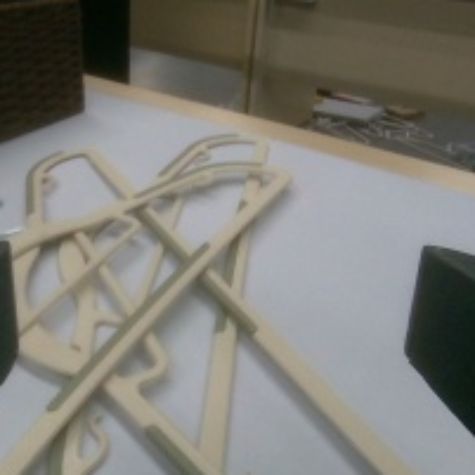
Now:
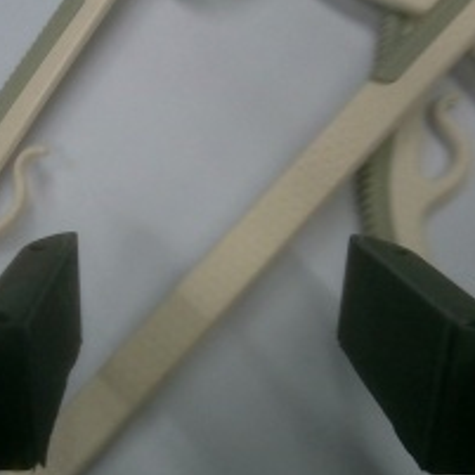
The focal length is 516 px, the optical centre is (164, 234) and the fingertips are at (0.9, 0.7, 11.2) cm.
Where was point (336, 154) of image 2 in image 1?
[25, 451]
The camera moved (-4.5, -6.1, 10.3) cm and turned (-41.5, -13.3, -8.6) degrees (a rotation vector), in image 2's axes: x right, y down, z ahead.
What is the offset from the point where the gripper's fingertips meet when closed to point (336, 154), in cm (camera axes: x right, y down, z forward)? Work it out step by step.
Match in image 1: (25, 451)
Lens distortion: small
Corrected for the turn = (25, 451) rotated by (41.5, 13.3, 8.6) degrees = (153, 45)
Shift in x = 153 − 336 = -183 px
Pixels from centre = 153 − 164 = -11 px
Depth = (focal length × move right − pixels from centre × move ahead) / shift = (516 × (-4.5) − (-11) × 10.3) / (-183) = (-2322 − (-113.3)) / (-183) = -2208.7 / (-183) = 12.1 cm
Right of the camera = (x − centre x) × depth / focal length = (336 − 164) × 12.1 / 516 = 4.0 cm
Down from the camera = (y − centre y) × depth / focal length = (154 − 234) × 12.1 / 516 = -1.9 cm
From the fingertips = (right, down, depth) − fingertips = (4.0, -1.9, 12.1) − (0.9, 0.7, 11.2) = (3.1, -2.6, 0.9) cm
Between the fingers? no
